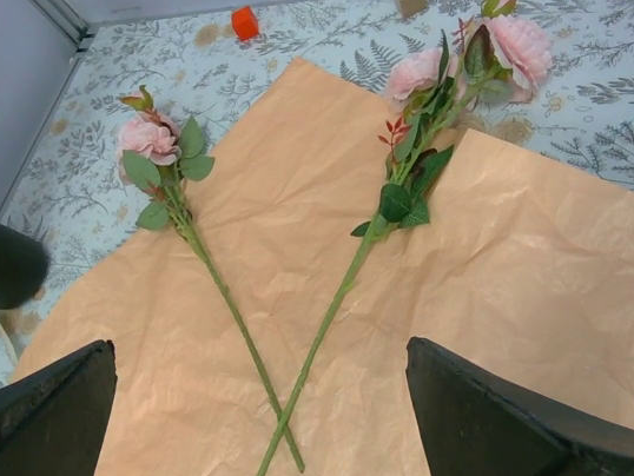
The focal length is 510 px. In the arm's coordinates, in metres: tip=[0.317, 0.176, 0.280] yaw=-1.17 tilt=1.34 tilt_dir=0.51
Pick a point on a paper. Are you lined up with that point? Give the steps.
Paper: at (575, 286)
Spot straight below the gripper: (428, 453)
Offset right in the image: about 0.117 m
Offset up in the image: about 0.098 m
Image right, in the arm's axes = (cos(yaw), sin(yaw)) = (cos(-1.17), sin(-1.17)) = (0.390, -0.921)
Image up, in the arm's axes = (-sin(yaw), cos(yaw)) = (0.921, 0.390)
Move = offset right * image right + offset up * image up = 0.117 * (0.390, -0.921) + 0.098 * (0.921, 0.390) = (0.136, -0.070) m
Target = tip + move = (0.317, 0.176) + (0.136, -0.070) = (0.453, 0.106) m
Length of the move = sqrt(0.136^2 + (-0.070)^2) = 0.153 m
Lined up (within 0.02 m)? 0.153 >= 0.02, so no
